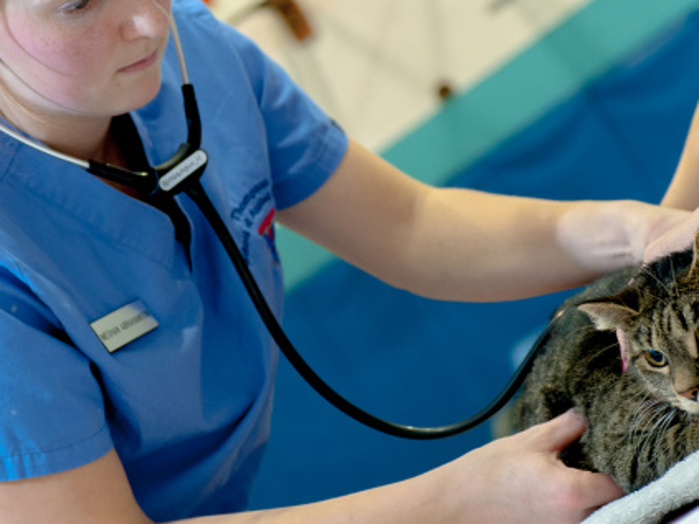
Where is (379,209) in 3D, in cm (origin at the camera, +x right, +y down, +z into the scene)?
(4, -7, 123)

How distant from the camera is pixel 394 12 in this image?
9.19ft

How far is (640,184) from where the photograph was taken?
220 cm

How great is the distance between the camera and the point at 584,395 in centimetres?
99

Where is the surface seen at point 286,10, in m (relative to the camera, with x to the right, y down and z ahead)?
(-0.18, -0.72, 2.75)

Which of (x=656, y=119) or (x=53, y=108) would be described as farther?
(x=656, y=119)

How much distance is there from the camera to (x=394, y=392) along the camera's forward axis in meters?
2.17

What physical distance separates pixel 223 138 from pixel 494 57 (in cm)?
176

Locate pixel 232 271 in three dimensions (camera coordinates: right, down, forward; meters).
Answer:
(-0.13, 0.01, 1.08)

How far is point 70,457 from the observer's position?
837 millimetres

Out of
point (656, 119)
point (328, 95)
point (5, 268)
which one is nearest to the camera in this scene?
point (5, 268)

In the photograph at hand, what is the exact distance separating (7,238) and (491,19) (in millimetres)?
2109

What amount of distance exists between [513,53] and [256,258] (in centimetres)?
176

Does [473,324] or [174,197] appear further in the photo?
[473,324]

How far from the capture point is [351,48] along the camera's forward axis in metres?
2.83

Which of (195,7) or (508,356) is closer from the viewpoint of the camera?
(195,7)

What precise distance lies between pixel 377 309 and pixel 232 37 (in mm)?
1049

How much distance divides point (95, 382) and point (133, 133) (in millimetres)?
329

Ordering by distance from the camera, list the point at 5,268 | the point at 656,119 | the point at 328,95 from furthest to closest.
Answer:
1. the point at 328,95
2. the point at 656,119
3. the point at 5,268

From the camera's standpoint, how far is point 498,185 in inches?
87.8

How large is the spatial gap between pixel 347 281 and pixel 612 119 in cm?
69

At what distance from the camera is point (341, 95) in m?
2.83

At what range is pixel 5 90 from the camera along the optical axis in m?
0.96
